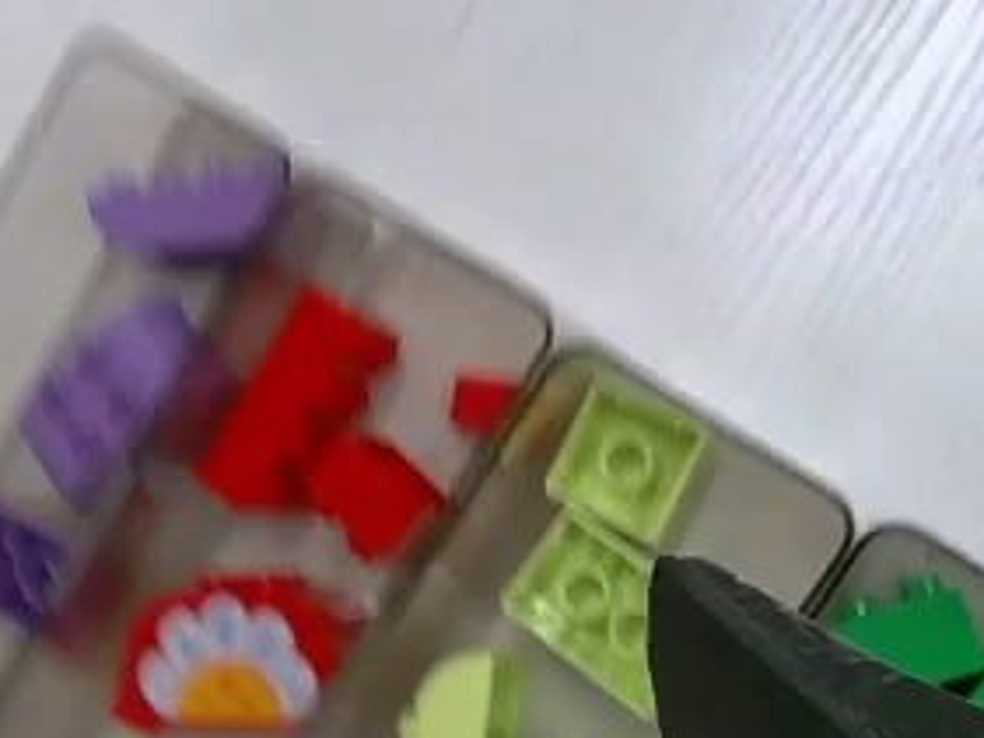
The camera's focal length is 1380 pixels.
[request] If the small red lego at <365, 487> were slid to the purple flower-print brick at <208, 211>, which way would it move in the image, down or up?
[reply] up
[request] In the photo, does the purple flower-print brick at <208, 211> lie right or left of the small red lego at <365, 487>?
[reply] left
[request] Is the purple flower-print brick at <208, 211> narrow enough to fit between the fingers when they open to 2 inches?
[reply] Yes
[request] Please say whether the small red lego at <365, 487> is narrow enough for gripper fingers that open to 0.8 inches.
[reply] No
